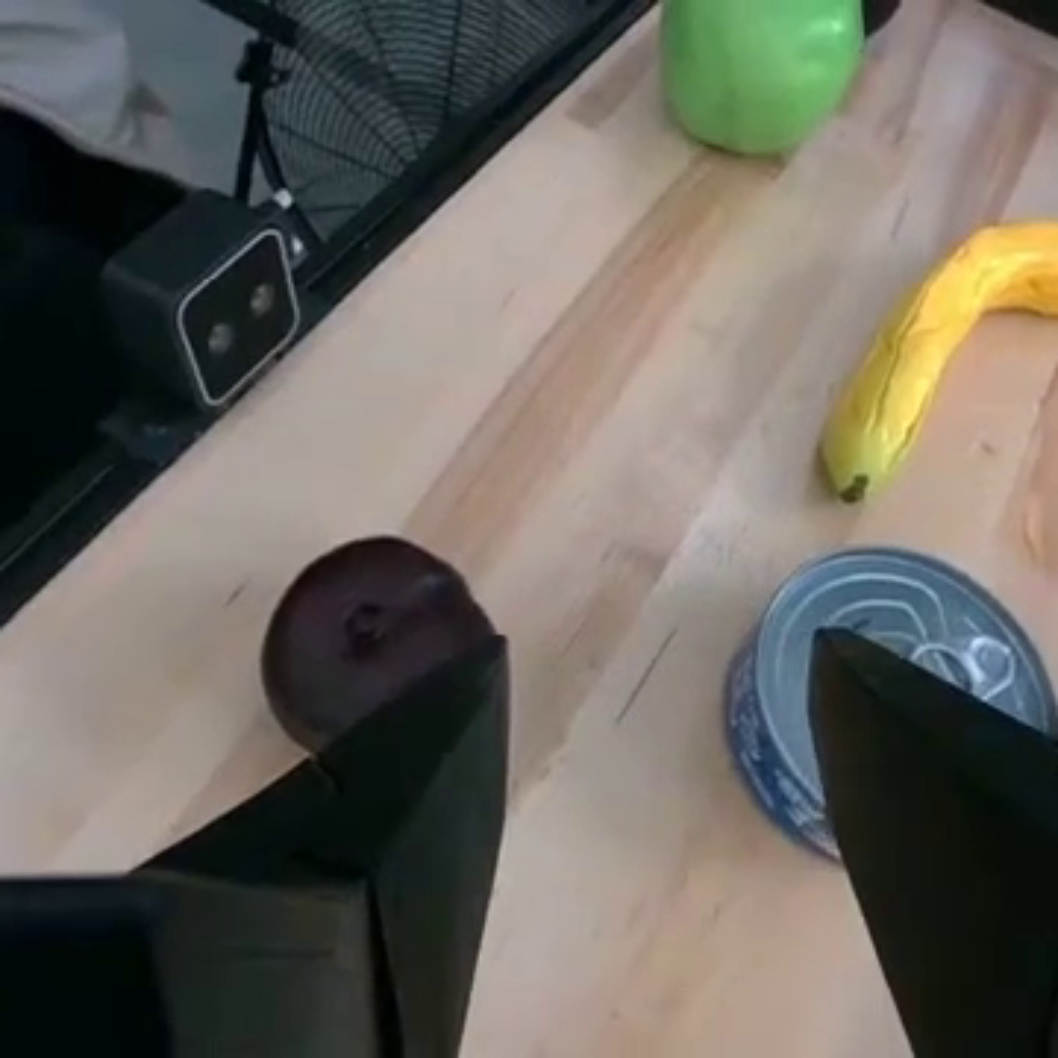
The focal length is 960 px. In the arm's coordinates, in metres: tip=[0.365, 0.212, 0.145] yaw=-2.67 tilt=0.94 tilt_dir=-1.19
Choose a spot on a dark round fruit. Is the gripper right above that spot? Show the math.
Dark round fruit: pixel (380, 615)
Spot straight below the gripper: (555, 929)
Error right in the image ≈ -0.046 m
Error up in the image ≈ 0.057 m
Image right, in the arm's axes = (cos(yaw), sin(yaw)) = (cos(-2.67), sin(-2.67)) = (-0.891, -0.454)
Image up, in the arm's axes = (-sin(yaw), cos(yaw)) = (0.454, -0.891)
Move = error right × image right + error up × image up = -0.046 × (-0.891, -0.454) + 0.057 × (0.454, -0.891) = (0.067, -0.030) m
New position = tip + move = (0.365, 0.212) + (0.067, -0.030) = (0.432, 0.182) m
Distance to move = √(0.067² + (-0.030)²) = 0.073 m
Lined up (within 0.02 m)? 0.073 ≥ 0.02, so no
